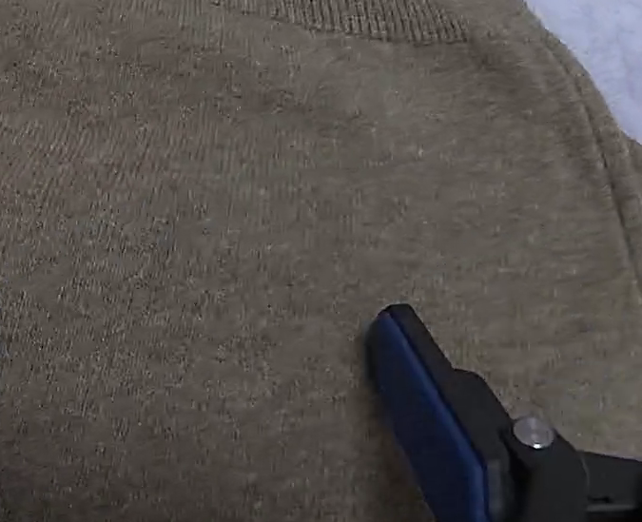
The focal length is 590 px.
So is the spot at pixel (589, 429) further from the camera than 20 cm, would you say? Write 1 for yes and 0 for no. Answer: 0
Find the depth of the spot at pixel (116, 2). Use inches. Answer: About 6.0 in.
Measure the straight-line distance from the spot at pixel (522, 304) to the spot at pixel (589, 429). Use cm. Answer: About 4.0 cm.
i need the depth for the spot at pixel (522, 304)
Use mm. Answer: About 150 mm.
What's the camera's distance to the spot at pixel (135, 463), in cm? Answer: About 10.9 cm.
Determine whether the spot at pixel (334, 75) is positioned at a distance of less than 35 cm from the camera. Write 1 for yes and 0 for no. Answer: 1
